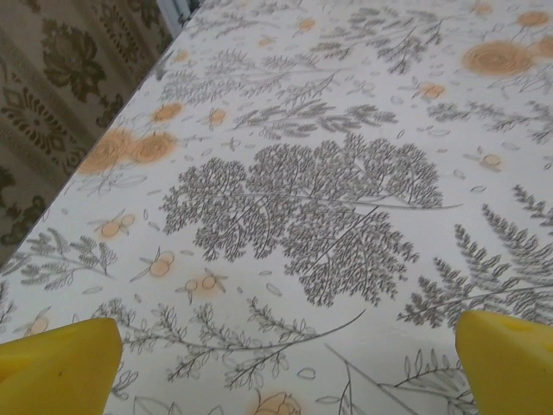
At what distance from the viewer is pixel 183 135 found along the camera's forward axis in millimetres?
239

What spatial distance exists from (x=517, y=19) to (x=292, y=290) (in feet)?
0.843

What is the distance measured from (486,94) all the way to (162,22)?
0.387m

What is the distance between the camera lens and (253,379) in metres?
0.135

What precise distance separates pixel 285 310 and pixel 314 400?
0.037m

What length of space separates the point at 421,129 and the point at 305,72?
0.338 ft

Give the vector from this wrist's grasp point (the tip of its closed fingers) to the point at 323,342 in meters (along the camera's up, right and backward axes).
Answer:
(-0.021, 0.016, -0.045)

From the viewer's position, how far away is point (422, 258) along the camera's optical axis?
15.1 cm

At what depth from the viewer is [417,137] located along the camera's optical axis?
0.637 feet

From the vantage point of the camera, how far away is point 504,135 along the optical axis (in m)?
0.183

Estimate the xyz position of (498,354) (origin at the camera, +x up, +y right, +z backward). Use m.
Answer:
(-0.034, 0.050, -0.076)

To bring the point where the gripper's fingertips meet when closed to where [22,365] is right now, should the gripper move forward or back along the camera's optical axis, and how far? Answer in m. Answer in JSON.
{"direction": "back", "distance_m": 0.023}

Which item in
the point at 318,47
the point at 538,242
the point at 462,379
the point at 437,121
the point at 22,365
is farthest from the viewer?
the point at 318,47

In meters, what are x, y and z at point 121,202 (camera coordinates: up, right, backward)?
(0.003, -0.099, -0.210)

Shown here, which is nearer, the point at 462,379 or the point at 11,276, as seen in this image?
the point at 462,379

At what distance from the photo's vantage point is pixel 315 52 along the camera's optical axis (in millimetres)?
269

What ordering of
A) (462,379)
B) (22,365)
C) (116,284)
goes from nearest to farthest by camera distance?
(22,365), (462,379), (116,284)

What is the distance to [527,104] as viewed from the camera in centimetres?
19.3

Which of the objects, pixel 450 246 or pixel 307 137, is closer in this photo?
pixel 450 246

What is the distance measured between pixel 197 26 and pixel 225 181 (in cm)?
22.4

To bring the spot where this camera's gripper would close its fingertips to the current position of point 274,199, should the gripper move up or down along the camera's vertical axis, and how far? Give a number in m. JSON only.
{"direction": "up", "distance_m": 0.039}

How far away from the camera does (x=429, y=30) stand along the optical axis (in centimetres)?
25.6

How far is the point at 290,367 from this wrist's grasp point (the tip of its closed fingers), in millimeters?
51

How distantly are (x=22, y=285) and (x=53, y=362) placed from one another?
152 mm

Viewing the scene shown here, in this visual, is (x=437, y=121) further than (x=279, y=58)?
No

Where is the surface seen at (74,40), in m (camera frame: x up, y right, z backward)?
(0.156, -0.191, -0.310)

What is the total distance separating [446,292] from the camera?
141mm
